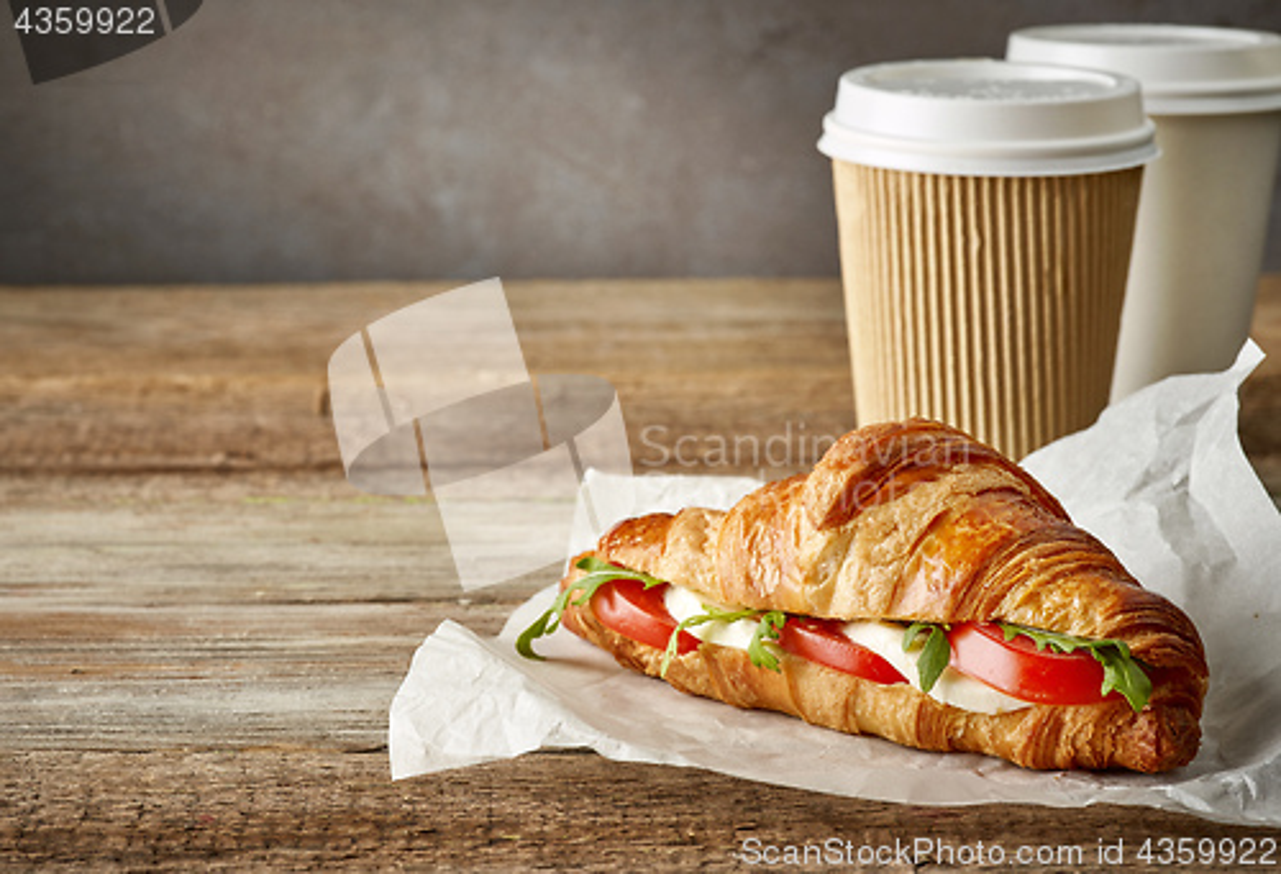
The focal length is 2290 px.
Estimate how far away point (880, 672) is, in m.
0.52
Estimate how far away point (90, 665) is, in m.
0.58
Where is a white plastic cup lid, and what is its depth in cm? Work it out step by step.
Location: (987, 119)
Endpoints: (826, 116), (1151, 124)
Apparent size = sqrt((1151 - 826)^2 + (124 - 116)^2) = 325 px
Actual size: about 9.5 cm
Distance from the camera = focal length * actual size / apparent size = 2290 * 9.5 / 325 = 66.9 cm
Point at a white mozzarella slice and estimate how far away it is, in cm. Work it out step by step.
Location: (946, 680)
Endpoints: (846, 624), (1031, 706)
Apparent size = sqrt((1031 - 846)^2 + (706 - 624)^2) = 202 px
Actual size: about 4.5 cm
Distance from the camera = focal length * actual size / apparent size = 2290 * 4.5 / 202 = 51.0 cm
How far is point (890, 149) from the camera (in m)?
0.67
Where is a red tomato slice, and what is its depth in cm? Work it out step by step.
Location: (1026, 667)
Endpoints: (949, 639), (1118, 693)
Apparent size = sqrt((1118 - 949)^2 + (693 - 639)^2) = 177 px
Actual size: about 3.9 cm
Distance from the camera = focal length * actual size / apparent size = 2290 * 3.9 / 177 = 50.5 cm
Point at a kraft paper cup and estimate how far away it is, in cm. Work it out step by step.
Location: (985, 239)
Endpoints: (985, 60), (995, 444)
Apparent size = sqrt((995 - 985)^2 + (444 - 60)^2) = 384 px
Actual size: about 11.5 cm
Distance from the camera = focal length * actual size / apparent size = 2290 * 11.5 / 384 = 68.6 cm
